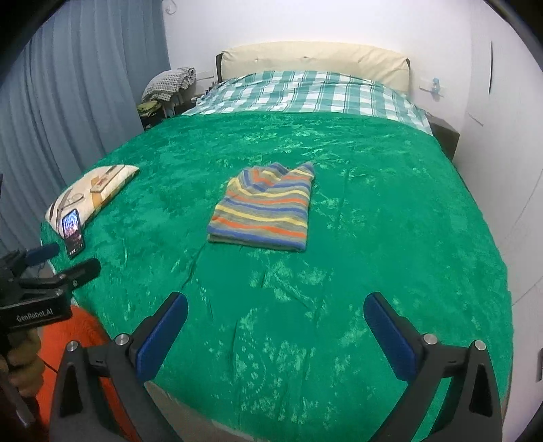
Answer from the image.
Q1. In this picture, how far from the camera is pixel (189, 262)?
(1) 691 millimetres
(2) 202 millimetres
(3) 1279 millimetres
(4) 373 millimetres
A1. (4)

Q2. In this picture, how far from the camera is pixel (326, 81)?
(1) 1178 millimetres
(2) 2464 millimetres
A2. (1)

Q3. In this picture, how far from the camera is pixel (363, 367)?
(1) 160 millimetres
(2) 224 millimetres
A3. (2)

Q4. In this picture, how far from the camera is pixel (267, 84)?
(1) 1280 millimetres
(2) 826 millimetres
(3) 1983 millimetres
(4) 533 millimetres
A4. (1)

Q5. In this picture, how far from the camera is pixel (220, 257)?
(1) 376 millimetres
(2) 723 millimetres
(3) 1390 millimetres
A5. (1)

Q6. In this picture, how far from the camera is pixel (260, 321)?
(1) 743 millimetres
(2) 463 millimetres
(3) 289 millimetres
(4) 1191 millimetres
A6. (3)

